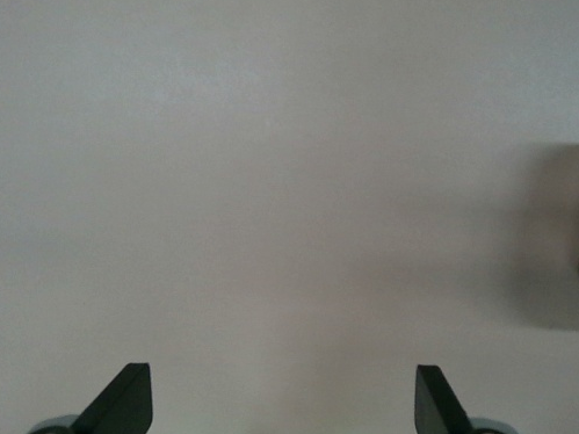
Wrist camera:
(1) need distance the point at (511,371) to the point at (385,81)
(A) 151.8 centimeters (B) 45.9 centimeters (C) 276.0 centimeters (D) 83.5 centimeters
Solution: (B) 45.9 centimeters
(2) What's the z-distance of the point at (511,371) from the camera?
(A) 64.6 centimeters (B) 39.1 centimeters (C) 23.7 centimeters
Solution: (A) 64.6 centimeters
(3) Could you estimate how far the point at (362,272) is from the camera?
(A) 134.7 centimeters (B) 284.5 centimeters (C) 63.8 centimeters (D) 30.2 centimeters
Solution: (C) 63.8 centimeters
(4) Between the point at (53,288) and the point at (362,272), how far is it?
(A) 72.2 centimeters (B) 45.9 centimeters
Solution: (B) 45.9 centimeters
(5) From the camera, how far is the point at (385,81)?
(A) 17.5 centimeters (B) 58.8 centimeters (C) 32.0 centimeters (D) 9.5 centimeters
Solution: (B) 58.8 centimeters
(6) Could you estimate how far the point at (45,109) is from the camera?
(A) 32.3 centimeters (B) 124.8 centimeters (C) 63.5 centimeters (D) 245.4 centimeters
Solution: (C) 63.5 centimeters
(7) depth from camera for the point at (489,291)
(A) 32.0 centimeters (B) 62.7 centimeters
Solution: (B) 62.7 centimeters
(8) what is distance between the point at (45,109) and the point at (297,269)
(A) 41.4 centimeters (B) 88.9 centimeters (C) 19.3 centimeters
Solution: (A) 41.4 centimeters
